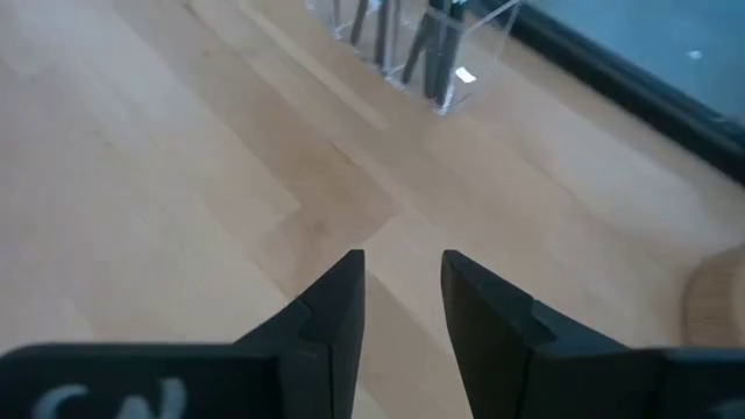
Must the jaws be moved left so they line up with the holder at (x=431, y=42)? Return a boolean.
false

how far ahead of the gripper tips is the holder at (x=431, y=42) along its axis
~7.9in

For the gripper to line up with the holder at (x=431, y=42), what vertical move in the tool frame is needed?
up: 2.9in

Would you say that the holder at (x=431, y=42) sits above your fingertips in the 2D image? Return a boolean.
true

